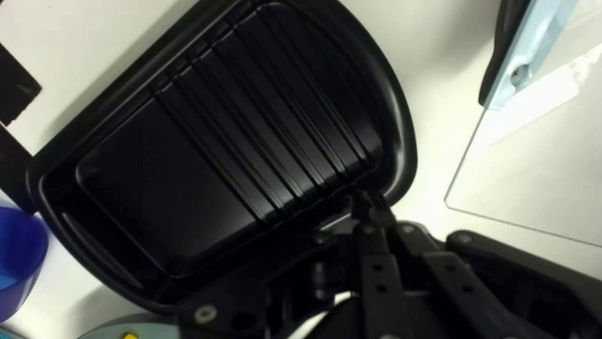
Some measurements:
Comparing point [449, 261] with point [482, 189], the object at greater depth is point [482, 189].
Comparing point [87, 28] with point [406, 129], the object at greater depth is point [87, 28].
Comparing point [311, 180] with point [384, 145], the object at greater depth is point [311, 180].
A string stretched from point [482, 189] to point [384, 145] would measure 8.2 cm.
